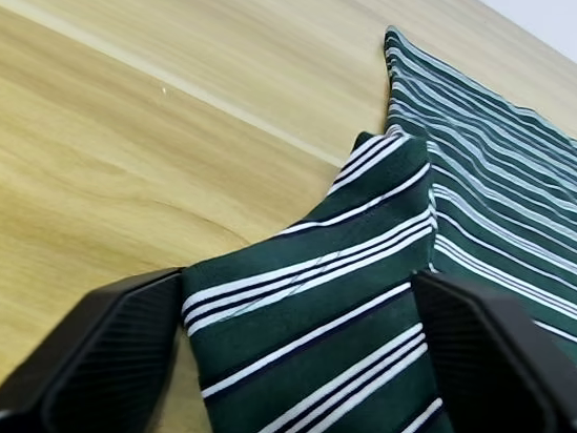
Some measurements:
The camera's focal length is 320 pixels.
Camera-to-point at (180, 104) range?

About 15.0cm

What distance is the point at (13, 356) from the camera at?

About 7.2cm

Can you tell how far the point at (28, 156) is from the camera?

About 10.5cm

The point at (45, 112) or the point at (121, 50): which one is farther away from the camera?

The point at (121, 50)

What is the depth value of the point at (17, 11)?

About 14.5cm

The point at (301, 147) is how far from the camera?

About 16.4cm

